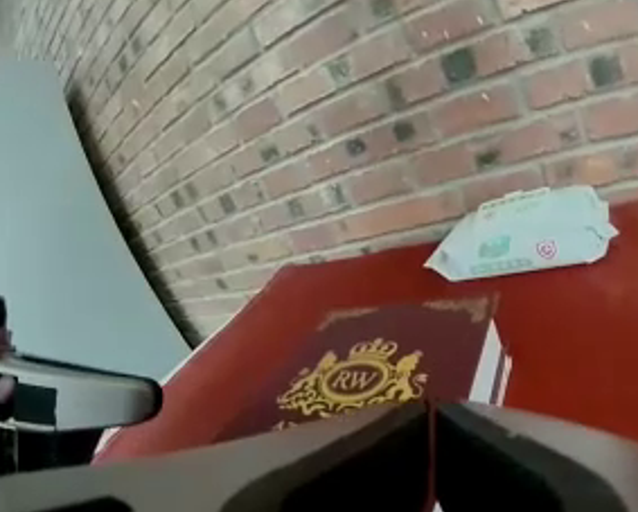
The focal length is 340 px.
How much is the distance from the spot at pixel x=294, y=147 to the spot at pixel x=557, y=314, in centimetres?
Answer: 48.1
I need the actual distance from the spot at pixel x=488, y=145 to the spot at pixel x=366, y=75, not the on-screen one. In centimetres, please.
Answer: 19.9
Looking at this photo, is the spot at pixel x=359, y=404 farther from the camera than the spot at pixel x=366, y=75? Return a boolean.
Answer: False
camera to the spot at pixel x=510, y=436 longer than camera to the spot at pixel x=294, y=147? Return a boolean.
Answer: False
